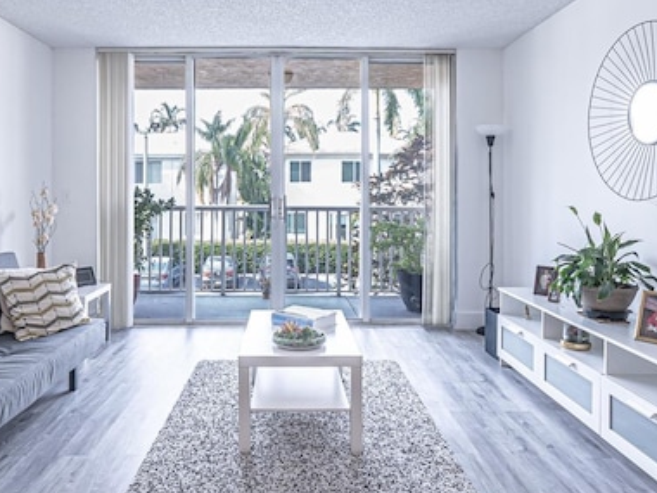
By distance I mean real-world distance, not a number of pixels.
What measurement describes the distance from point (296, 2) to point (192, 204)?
2.15 meters

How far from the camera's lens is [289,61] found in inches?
196

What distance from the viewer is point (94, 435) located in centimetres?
279

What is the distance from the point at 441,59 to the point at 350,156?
3.89ft

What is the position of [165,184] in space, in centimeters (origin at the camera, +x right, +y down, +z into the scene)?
(-154, -59, 510)

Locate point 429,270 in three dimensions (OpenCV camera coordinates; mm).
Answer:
(902, 211, 5195)

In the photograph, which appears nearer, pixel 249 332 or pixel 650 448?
pixel 650 448

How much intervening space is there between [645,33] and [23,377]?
3.64 meters

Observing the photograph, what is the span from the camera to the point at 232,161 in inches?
202

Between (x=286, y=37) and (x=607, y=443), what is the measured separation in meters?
3.46

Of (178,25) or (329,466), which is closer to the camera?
(329,466)

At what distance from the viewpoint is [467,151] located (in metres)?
5.07

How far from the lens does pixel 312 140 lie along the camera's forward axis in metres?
5.11

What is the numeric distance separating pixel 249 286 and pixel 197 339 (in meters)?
1.39

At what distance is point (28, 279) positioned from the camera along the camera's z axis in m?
3.28

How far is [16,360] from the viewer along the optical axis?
2.73m

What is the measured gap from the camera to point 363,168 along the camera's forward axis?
16.7 feet

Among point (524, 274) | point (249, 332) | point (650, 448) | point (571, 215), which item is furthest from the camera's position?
point (524, 274)

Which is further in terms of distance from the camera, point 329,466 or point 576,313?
point 576,313

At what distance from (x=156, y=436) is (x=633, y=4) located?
3464 millimetres

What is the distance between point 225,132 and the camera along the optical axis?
5.03 meters

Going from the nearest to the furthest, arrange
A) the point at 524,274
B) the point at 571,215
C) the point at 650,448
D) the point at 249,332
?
the point at 650,448 → the point at 249,332 → the point at 571,215 → the point at 524,274

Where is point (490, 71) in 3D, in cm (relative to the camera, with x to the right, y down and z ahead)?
(143, -156, 504)
